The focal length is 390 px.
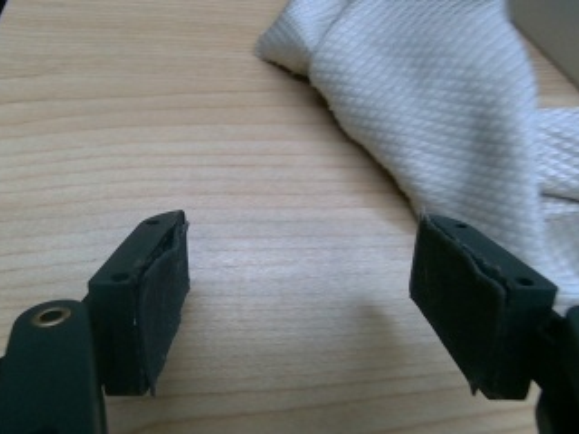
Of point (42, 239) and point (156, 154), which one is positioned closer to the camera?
point (42, 239)

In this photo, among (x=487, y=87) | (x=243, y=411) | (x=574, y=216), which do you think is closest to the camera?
(x=243, y=411)

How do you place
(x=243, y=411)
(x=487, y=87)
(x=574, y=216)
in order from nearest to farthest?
(x=243, y=411), (x=487, y=87), (x=574, y=216)

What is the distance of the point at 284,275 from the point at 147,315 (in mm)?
56

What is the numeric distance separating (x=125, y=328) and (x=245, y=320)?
0.049 metres

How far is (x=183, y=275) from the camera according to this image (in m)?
0.087

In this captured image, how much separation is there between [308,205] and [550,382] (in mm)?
79

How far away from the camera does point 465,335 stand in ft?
0.257

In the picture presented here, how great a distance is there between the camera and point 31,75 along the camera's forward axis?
0.140m

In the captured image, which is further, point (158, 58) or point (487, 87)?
point (158, 58)

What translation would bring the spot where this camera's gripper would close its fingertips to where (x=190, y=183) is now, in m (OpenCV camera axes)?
(-0.034, -0.019, 0.013)

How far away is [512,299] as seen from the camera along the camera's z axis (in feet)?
0.223

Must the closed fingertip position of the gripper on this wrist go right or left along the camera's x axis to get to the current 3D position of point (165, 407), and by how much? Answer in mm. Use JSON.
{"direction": "left", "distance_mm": 32}

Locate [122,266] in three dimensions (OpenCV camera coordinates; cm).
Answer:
(-3.0, 0.9, 6.7)

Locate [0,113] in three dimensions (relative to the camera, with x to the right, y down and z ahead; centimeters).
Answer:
(-10.1, -3.7, 13.0)

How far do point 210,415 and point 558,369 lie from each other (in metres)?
0.074

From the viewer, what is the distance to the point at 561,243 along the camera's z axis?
137mm

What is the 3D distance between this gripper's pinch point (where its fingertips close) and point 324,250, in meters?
0.014

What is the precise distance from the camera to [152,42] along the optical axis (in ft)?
0.518

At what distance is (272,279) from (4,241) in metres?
0.079

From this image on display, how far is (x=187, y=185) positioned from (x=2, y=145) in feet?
0.209

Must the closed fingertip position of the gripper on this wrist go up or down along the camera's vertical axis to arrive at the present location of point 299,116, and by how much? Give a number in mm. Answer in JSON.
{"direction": "up", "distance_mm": 45}

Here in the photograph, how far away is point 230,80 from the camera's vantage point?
0.153 metres

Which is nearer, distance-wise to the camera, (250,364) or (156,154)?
(250,364)

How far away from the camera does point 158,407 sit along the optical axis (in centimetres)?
9.5

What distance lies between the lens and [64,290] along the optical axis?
0.341ft

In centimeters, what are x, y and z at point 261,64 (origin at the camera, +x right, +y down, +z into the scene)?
(-1.2, -6.3, 16.0)
